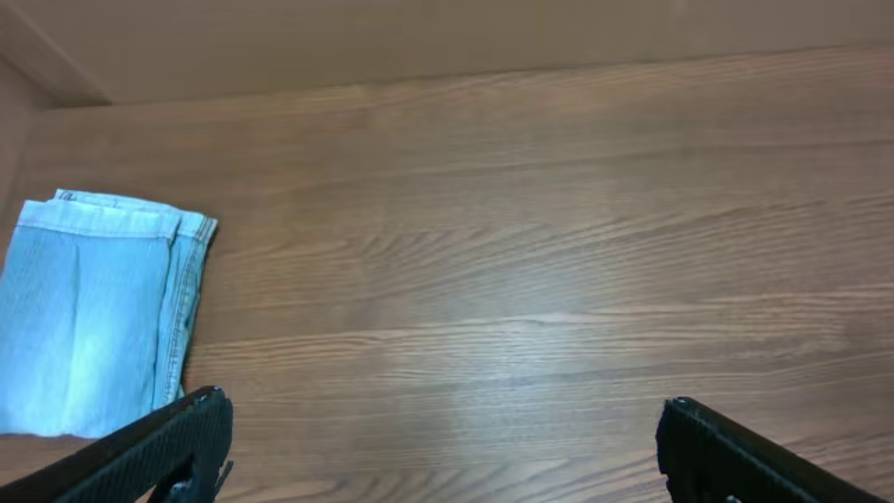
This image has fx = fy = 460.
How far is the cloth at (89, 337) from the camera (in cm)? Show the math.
True size ≈ 27.1 cm
Opposite edges: (69, 434), (119, 197)
Apparent size = √((119 - 69)² + (434 - 197)²) = 242 px
Depth = focal length × true size / apparent size = 460 × 27.1 / 242 = 51.5 cm
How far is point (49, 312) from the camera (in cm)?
50.0
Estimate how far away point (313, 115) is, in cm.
66.6
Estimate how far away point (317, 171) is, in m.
0.632
